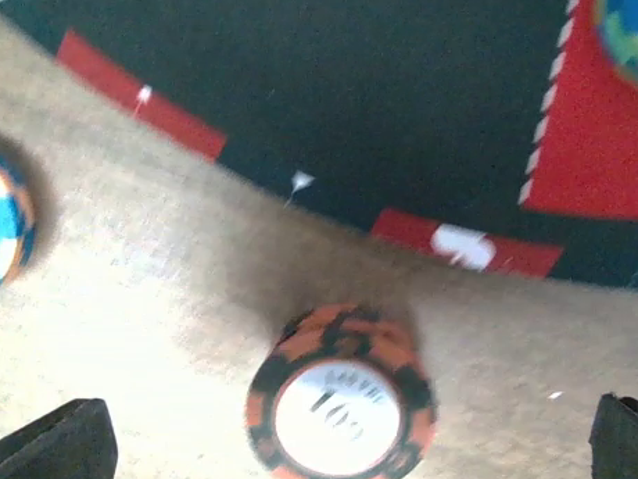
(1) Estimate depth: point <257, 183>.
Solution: The camera is 13.2 centimeters from point <257, 183>.
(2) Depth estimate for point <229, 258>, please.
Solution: Somewhere near 13.9 centimeters.
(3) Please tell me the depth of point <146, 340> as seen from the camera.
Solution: Point <146, 340> sits about 14.5 centimeters away.
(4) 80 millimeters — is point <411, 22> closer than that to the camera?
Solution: no
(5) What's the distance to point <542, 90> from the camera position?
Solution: Roughly 12.5 centimeters.
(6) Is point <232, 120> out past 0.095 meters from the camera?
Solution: yes
